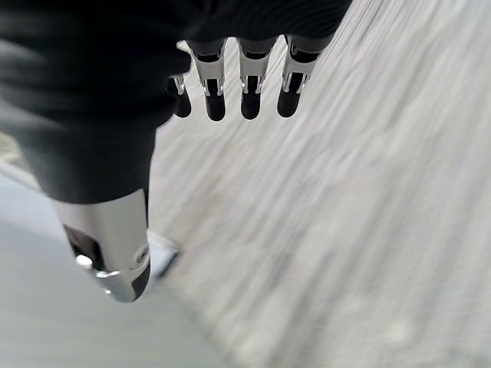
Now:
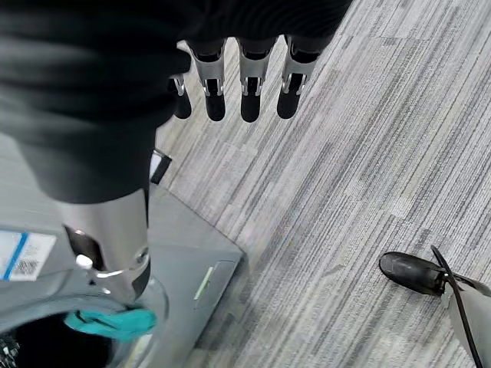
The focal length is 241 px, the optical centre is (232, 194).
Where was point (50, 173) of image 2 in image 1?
on the gripper
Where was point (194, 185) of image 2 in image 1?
[202, 278]
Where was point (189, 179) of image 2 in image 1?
[198, 272]
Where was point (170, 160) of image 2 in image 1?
[182, 250]
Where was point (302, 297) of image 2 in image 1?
out of view
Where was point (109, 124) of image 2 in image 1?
on the gripper
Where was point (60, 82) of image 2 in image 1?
on the gripper
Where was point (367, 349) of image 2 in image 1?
out of view
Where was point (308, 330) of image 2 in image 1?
out of view
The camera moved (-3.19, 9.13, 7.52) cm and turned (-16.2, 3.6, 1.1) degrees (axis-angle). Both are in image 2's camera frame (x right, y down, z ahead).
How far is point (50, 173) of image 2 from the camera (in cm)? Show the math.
Match in image 1: it moves with the camera, so can't triangulate
Depth ≈ 6.4 cm
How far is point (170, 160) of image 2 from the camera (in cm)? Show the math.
Match in image 1: (182, 250)
Lens distortion: small
With the camera's turn undone = (182, 250) rotated by (16.2, -3.6, -1.1) degrees = (168, 182)
Shift in y = 182 - 160 = 22 px
Pixels from centre = 182 - 194 = -12 px
Depth = (focal length * move down - pixels from centre * move ahead) / shift = (241 * 9.13 - (-12) * 7.52) / 22 = (2200.33 - (-90.24)) / 22 = 2290.57 / 22 = 104.1 cm
